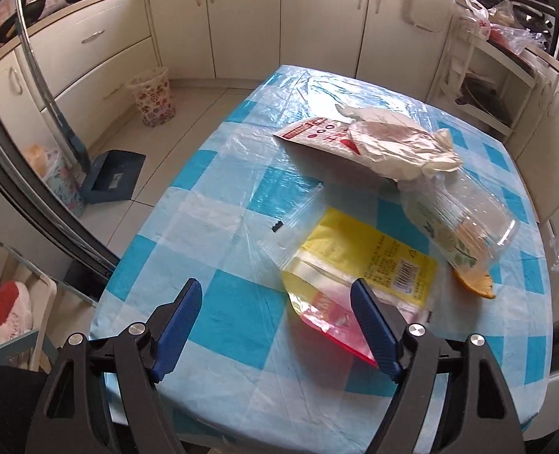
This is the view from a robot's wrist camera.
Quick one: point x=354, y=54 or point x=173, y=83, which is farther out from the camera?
point x=173, y=83

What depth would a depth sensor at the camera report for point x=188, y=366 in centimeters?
12.5 cm

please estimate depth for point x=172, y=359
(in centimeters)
7.2 cm

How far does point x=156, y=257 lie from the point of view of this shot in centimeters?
16.6 cm

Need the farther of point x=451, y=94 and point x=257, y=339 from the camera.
point x=451, y=94

